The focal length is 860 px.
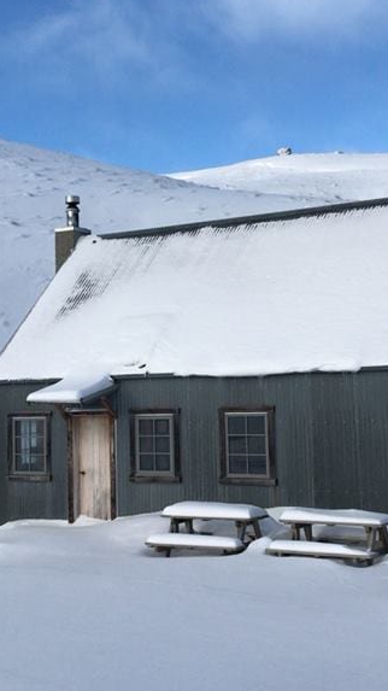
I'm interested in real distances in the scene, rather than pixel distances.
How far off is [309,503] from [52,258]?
31975 millimetres

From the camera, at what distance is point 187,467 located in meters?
15.7

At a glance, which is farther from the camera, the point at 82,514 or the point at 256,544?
the point at 82,514

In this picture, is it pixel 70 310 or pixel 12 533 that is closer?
pixel 12 533

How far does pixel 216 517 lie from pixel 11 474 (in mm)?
5754

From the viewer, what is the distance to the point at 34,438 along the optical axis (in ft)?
57.1

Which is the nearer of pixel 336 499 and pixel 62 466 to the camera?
pixel 336 499

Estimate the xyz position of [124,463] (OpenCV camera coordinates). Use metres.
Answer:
(-1.31, 2.23, 16.26)

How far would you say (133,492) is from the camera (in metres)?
16.1

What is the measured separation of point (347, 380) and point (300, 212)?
5037 mm

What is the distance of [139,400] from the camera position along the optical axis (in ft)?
52.7

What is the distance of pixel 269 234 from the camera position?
18107 millimetres

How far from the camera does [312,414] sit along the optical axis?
14.4 meters

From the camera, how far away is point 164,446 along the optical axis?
52.4ft

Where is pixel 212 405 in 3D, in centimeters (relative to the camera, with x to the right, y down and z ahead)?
(34, 108, 1541)

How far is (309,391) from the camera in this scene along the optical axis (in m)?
14.5

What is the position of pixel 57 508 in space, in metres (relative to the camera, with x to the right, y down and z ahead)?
(-2.68, 3.19, 16.95)

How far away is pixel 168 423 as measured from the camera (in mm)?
15902

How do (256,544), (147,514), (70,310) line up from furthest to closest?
(70,310) > (147,514) > (256,544)

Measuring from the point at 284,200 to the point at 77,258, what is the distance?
41.6m

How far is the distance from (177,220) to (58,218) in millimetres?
7110

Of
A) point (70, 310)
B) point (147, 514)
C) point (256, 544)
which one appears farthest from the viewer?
point (70, 310)

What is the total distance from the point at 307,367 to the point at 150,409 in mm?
3224
